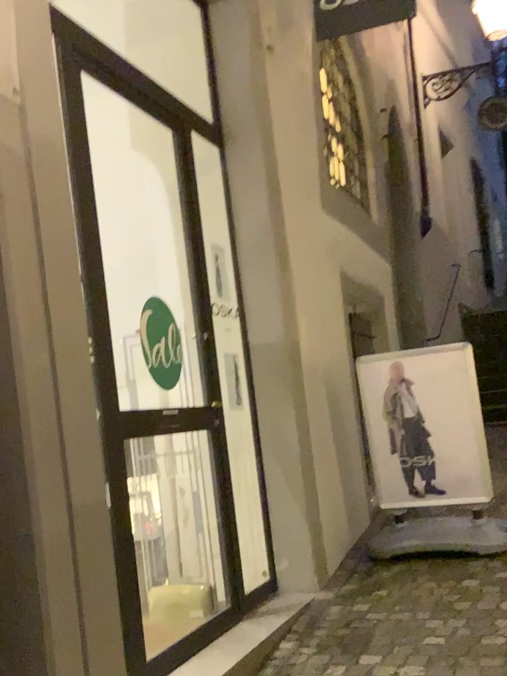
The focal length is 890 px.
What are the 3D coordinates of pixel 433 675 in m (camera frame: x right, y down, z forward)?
(0.66, 1.23, 3.21)

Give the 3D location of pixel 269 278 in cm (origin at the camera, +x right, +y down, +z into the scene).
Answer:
(9, -31, 478)

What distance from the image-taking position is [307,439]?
470 centimetres

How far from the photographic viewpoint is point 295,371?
470 centimetres

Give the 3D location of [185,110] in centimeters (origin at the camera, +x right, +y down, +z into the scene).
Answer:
(-31, -105, 418)

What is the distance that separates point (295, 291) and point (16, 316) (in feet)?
8.56

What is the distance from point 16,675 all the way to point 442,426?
3097mm

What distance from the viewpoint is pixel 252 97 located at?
4831 millimetres

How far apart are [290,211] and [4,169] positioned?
271 cm

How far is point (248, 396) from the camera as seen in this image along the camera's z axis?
4552mm

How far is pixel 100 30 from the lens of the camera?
13.0 ft

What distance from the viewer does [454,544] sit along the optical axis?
4.84 meters

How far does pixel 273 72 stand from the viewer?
5044 millimetres

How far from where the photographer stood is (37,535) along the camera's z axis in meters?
2.33

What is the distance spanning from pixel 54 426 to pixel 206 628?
6.09 ft

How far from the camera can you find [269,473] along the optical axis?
451 centimetres

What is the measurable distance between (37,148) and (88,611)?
4.30ft
